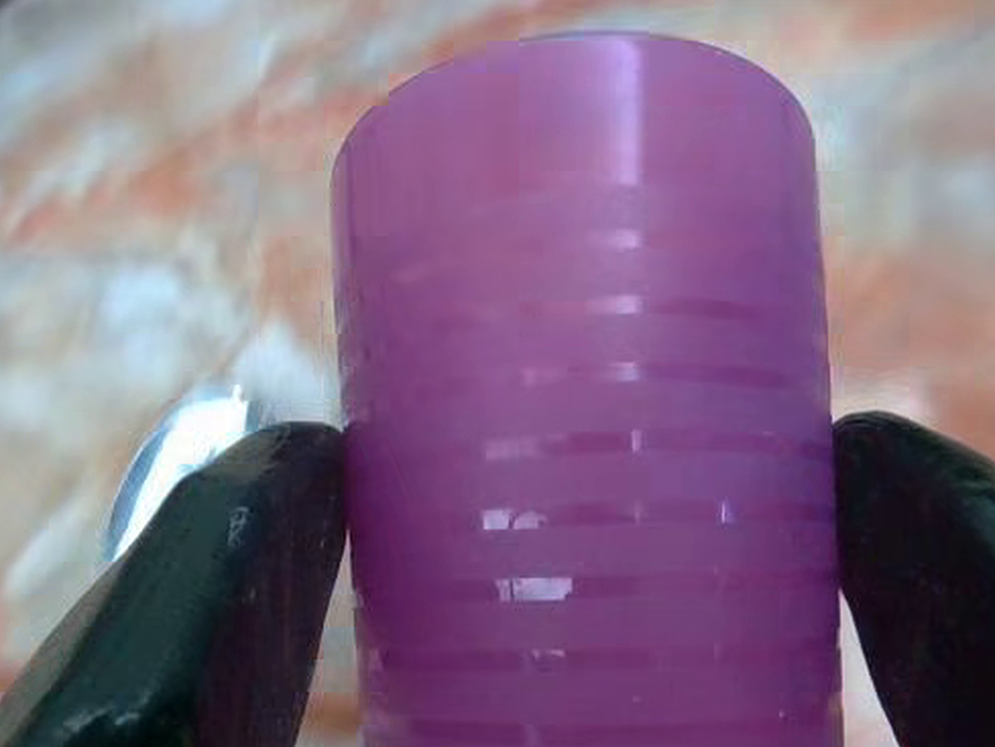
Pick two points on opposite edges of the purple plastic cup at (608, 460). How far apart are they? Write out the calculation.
True size ≈ 5.4 cm
Edge pixels: (350, 474), (828, 449)
Apparent size = √((828 - 350)² + (474 - 449)²) = 479 px
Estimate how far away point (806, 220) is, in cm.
9.9
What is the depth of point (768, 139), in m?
0.09
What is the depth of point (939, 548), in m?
0.07
